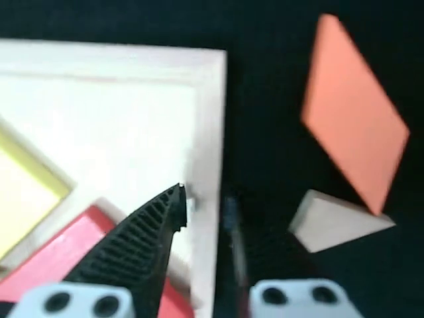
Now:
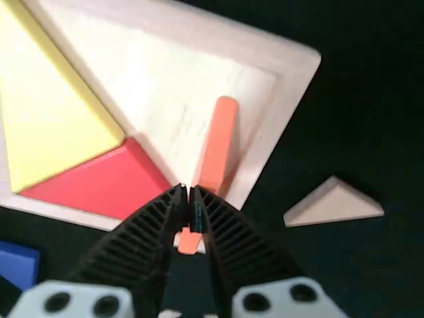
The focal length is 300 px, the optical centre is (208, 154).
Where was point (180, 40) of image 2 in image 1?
[90, 82]
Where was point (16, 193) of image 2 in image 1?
out of view
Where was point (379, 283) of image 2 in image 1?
out of view
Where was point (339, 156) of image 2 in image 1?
[307, 166]
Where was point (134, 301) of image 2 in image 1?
on the gripper
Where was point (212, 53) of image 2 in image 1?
[124, 87]
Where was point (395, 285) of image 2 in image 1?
out of view
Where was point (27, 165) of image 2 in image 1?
out of view
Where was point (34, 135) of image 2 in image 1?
out of view
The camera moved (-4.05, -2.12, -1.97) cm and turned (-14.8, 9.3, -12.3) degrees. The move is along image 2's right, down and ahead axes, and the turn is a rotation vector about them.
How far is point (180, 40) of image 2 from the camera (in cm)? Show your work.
In image 1: (90, 82)
Lens distortion: small
Corrected for the turn = (90, 82) rotated by (14.8, -9.3, 12.3) degrees = (42, -54)
Disparity in x = 42 - 180 = -138 px
Pixels from centre = 42 - 208 = -166 px
Depth = (focal length * move right - pixels from centre * move ahead) / disparity = (300 * (-4.05) - (-166) * (-1.97)) / (-138) = (-1215 - 327.02) / (-138) = -1542.02 / (-138) = 11.2 cm
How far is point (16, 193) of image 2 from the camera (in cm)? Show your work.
In image 1: out of view, so can't triangulate
Depth by eye: about 15.7 cm
